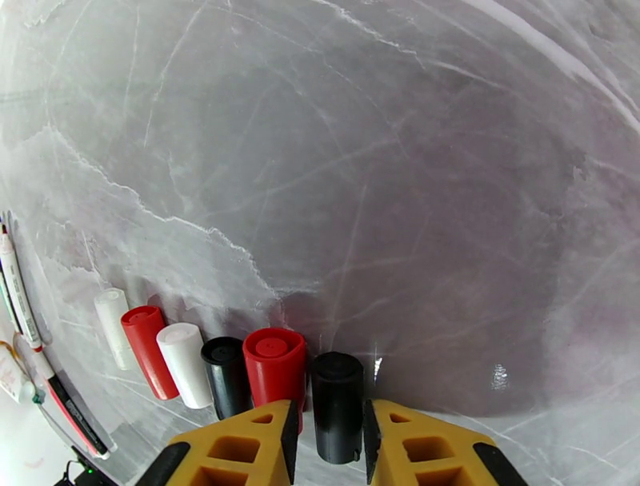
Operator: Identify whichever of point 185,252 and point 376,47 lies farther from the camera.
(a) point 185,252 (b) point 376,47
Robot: a
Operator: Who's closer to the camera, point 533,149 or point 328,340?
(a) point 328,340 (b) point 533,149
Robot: b
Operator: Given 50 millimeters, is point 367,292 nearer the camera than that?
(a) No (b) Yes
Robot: a
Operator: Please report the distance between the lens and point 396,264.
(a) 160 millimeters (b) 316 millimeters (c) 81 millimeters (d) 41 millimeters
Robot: c
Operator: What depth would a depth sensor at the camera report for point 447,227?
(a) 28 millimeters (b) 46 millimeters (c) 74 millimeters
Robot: c
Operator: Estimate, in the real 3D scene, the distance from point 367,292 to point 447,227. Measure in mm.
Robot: 26 millimeters
